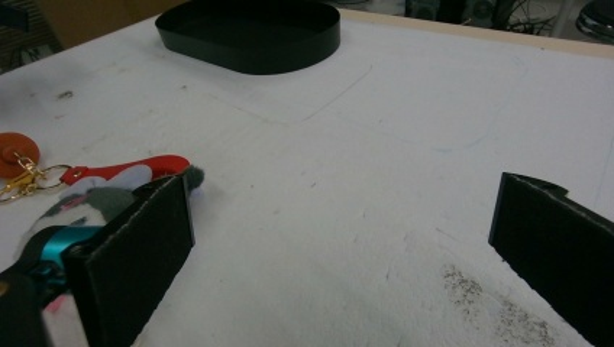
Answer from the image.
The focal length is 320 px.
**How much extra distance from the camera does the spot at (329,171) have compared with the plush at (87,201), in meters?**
It's 0.071 m farther away.

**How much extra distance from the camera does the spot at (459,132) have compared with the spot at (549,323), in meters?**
It's 0.101 m farther away.

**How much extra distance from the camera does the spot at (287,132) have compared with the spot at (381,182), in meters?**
It's 0.054 m farther away.

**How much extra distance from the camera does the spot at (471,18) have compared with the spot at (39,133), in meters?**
It's 1.147 m farther away.

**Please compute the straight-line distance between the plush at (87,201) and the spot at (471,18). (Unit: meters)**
~1.744 m

